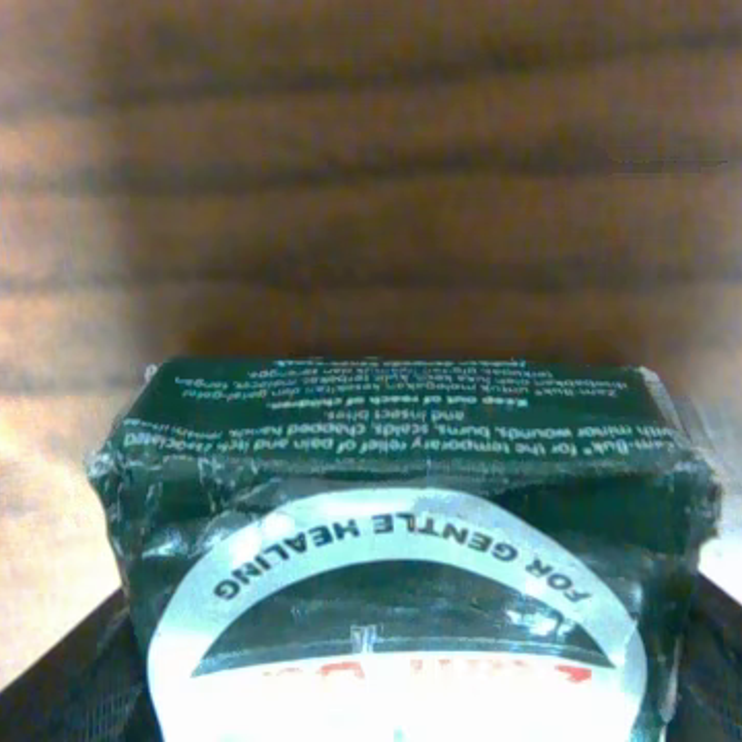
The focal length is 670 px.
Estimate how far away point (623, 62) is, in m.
0.070
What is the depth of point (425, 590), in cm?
6.3
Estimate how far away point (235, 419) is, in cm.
6.8
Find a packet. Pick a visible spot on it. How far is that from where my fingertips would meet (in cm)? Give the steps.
Where the fingertips would meet: at (386, 614), depth ≈ 9.5 cm
Packet: at (409, 528), depth ≈ 6.2 cm
Ahead = object depth - fingertip depth = 6.2 - 9.5 = -3.3 cm
Right of the fingertips ≈ 0.2 cm
Down from the fingertips ≈ -2.0 cm
Straight-line distance = sqrt(ahead^2 + right^2 + down^2) = sqrt((-3.3)^2 + 0.2^2 + (-2.0)^2) = 3.9 cm
